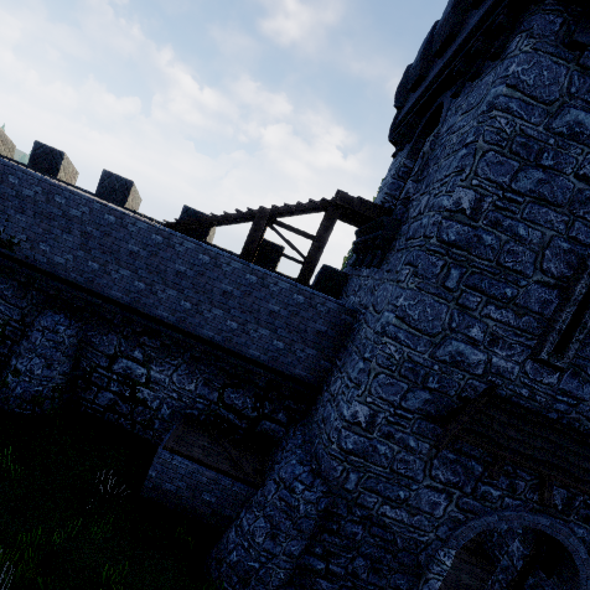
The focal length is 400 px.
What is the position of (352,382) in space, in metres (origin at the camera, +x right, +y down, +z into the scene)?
(1.28, 2.02, 9.17)

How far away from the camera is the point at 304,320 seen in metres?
11.7

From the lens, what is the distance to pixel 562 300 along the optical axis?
343 inches

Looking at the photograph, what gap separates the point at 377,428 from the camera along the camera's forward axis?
8841 millimetres

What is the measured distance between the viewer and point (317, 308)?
11.7m

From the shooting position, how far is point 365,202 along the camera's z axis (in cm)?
1198

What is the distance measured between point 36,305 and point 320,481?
10165 millimetres

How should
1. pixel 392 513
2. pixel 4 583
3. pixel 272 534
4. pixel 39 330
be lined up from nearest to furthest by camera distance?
pixel 4 583 → pixel 272 534 → pixel 392 513 → pixel 39 330

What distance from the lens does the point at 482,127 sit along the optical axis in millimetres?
8627

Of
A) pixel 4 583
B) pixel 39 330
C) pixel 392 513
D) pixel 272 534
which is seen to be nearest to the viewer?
pixel 4 583

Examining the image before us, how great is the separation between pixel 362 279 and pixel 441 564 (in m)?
7.82

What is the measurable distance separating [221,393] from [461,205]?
27.7ft

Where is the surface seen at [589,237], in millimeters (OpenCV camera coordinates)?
(5804, -1111, 8667)

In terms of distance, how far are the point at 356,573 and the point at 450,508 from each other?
2571 millimetres

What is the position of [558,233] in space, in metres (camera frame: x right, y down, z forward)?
(5.21, -1.19, 8.64)

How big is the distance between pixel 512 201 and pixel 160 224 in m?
9.34

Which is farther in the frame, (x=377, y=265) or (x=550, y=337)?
(x=377, y=265)

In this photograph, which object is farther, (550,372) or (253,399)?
(253,399)

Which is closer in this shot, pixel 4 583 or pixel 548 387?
pixel 4 583

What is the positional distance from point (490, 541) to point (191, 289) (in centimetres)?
1361

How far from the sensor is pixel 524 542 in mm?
11042

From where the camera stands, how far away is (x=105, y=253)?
450 inches

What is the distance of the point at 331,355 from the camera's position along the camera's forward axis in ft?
38.9
